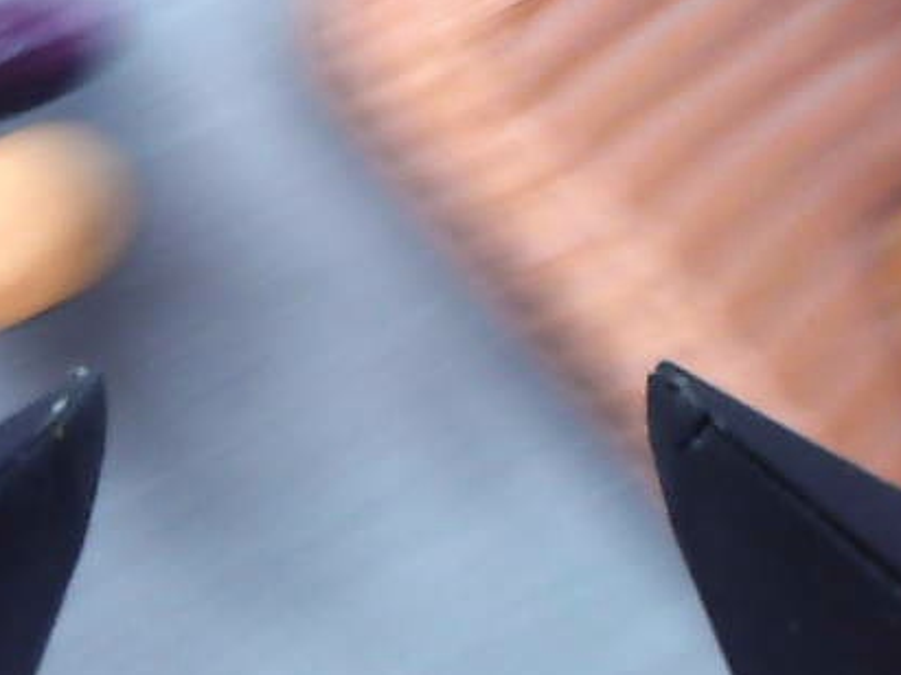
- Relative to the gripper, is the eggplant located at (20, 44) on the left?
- yes
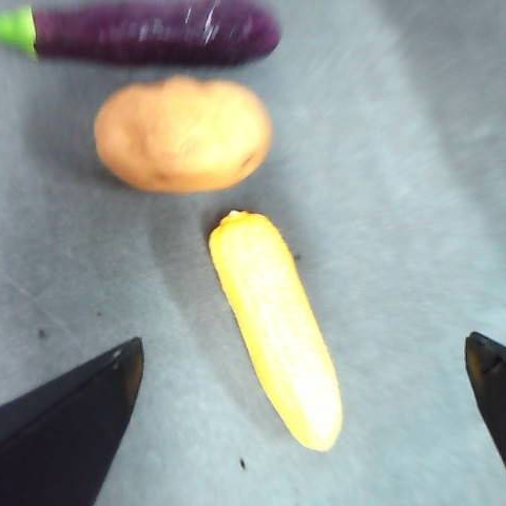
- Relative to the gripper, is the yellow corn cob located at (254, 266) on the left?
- yes
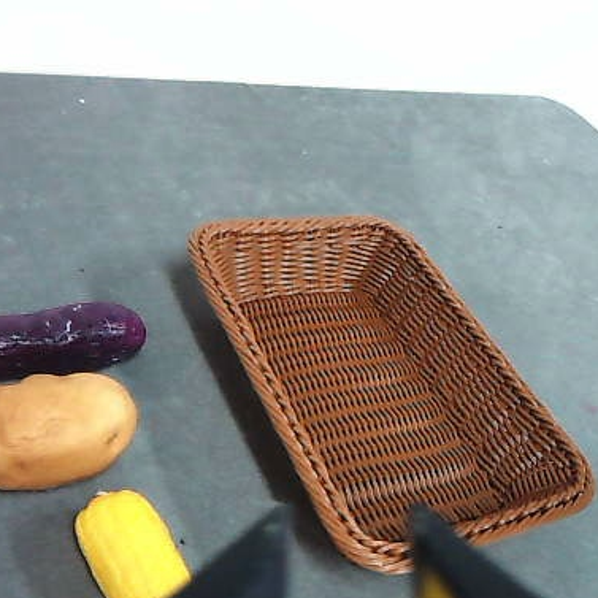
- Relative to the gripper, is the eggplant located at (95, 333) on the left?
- yes
